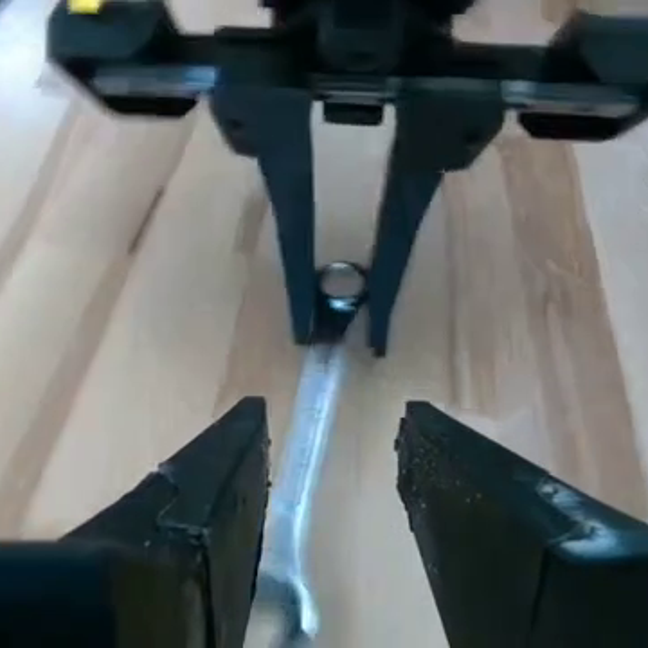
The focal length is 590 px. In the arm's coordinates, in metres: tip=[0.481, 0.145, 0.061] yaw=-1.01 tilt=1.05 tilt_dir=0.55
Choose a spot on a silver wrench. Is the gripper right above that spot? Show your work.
Silver wrench: pixel (285, 596)
Going straight down, the gripper lands at: (311, 545)
Offset right in the image ≈ -0.007 m
Offset up in the image ≈ -0.013 m
Image right, in the arm's axes = (cos(yaw), sin(yaw)) = (cos(-1.01), sin(-1.01)) = (0.532, -0.847)
Image up, in the arm's axes = (-sin(yaw), cos(yaw)) = (0.847, 0.532)
Move = offset right * image right + offset up * image up = -0.007 * (0.532, -0.847) + (-0.013) * (0.847, 0.532) = (-0.015, -0.001) m
Target = tip + move = (0.481, 0.145) + (-0.015, -0.001) = (0.466, 0.144) m
Length of the move = sqrt((-0.015)^2 + (-0.001)^2) = 0.015 m
Lined up (within 0.02 m)? 0.015 < 0.02, so yes
